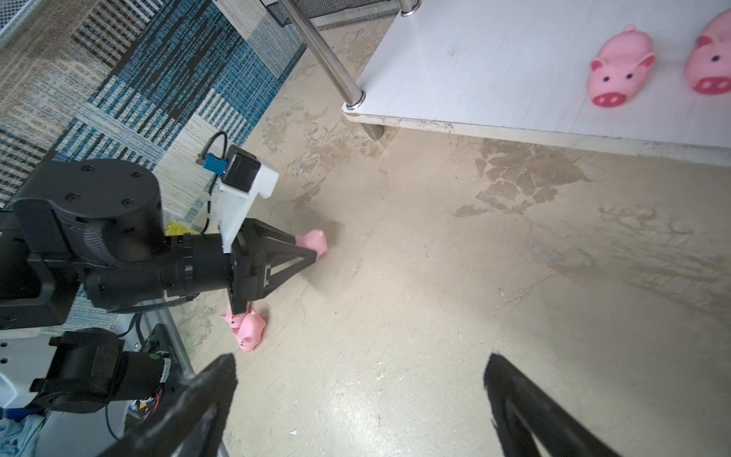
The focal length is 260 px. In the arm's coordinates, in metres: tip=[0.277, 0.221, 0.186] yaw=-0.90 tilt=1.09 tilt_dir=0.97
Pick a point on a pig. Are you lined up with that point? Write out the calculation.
Pig: pixel (315, 241)
Going straight down, the gripper lands at: (458, 381)
Error right in the picture ~ -0.146 m
Error up in the picture ~ 0.154 m
Picture right, in the arm's axes = (cos(yaw), sin(yaw)) = (cos(-0.90), sin(-0.90)) = (0.622, -0.783)
Picture up, in the arm's axes = (-sin(yaw), cos(yaw)) = (0.783, 0.622)
Move = error right * picture right + error up * picture up = -0.146 * (0.622, -0.783) + 0.154 * (0.783, 0.622) = (0.030, 0.210) m
New position = tip + move = (0.277, 0.221) + (0.030, 0.210) = (0.307, 0.431) m
Length of the move = sqrt(0.030**2 + 0.210**2) = 0.212 m
Lined up (within 0.02 m)? 0.212 >= 0.02, so no
